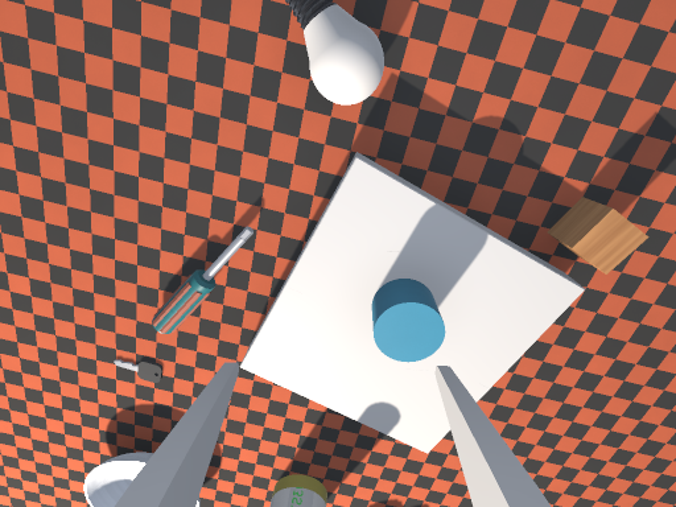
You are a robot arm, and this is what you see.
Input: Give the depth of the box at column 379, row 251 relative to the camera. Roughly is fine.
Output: around 263 mm
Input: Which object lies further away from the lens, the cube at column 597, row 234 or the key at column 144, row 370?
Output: the key
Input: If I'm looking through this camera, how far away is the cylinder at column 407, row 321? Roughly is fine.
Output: around 242 mm
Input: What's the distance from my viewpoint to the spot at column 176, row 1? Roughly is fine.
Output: around 237 mm
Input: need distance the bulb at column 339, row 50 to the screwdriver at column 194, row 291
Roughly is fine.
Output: around 216 mm
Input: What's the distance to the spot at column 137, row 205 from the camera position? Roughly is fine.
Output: around 294 mm
